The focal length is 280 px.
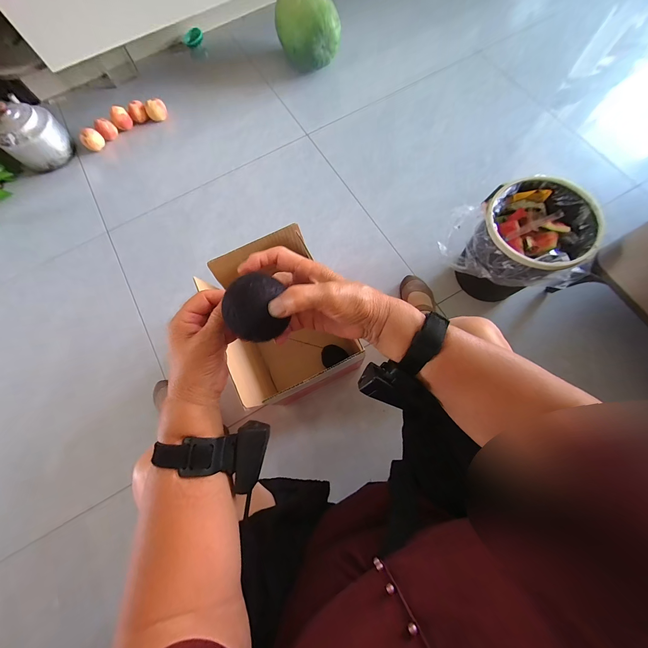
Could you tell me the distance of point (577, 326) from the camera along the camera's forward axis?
798 mm

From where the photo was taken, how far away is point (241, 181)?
3.279ft

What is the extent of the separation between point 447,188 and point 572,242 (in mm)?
430

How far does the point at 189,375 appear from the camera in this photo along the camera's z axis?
28.2cm

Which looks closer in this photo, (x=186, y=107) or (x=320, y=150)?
(x=320, y=150)

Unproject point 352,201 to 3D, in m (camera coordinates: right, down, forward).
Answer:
(0.095, -0.410, 0.931)

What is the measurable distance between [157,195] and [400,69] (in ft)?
3.715

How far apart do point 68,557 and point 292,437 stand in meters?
0.628

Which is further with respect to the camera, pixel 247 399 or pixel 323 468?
pixel 323 468

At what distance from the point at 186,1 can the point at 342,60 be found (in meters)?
0.625

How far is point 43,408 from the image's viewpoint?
818 mm

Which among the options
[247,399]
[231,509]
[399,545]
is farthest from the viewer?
[247,399]

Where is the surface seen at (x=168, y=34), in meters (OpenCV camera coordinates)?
(-0.657, -1.224, 1.178)

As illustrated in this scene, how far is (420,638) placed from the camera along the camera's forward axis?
0.588 feet

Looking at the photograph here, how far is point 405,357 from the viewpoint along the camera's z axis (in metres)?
0.292

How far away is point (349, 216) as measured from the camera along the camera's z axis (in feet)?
3.019

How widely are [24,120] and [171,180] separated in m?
0.474

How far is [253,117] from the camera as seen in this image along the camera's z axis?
43.74 inches

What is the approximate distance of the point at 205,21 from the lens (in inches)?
46.60

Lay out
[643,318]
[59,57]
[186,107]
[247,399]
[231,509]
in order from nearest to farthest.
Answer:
[231,509], [247,399], [643,318], [59,57], [186,107]

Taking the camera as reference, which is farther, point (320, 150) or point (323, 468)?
point (320, 150)

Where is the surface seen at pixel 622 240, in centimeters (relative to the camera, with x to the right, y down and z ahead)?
(64.4, -18.1, 60.2)

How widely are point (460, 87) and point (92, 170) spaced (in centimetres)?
145.9
